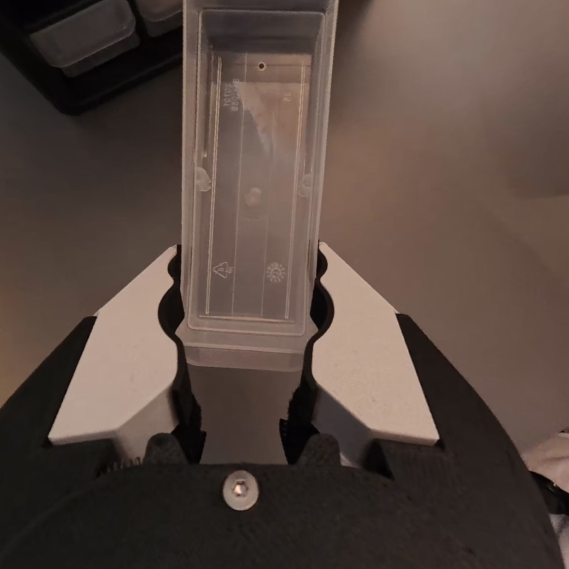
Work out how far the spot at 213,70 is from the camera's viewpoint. 13.6cm
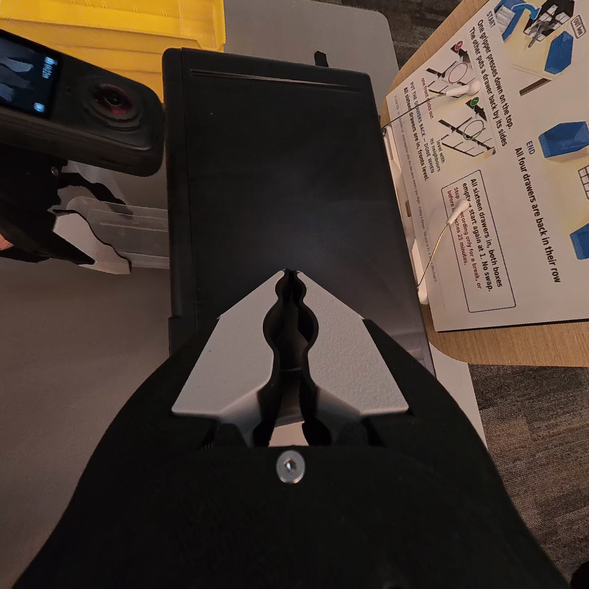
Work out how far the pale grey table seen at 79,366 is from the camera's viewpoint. 30.6cm
